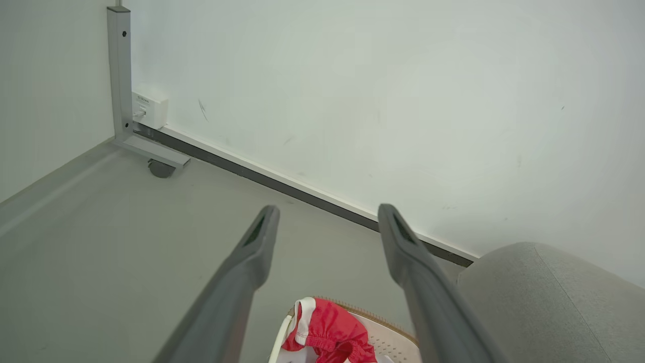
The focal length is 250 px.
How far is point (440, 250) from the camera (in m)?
0.904
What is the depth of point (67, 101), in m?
0.449
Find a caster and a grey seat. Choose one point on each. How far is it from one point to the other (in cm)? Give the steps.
Caster: at (162, 170), depth ≈ 67.2 cm
Grey seat: at (558, 309), depth ≈ 44.6 cm
Difference across the image ≈ 94.1 cm
Depth difference = 67.2 - 44.6 = 22.6 cm
Straight-line distance = √(difference across the image² + depth difference²) = √(94.1² + 22.6²) = 96.8 cm
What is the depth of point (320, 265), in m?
0.685
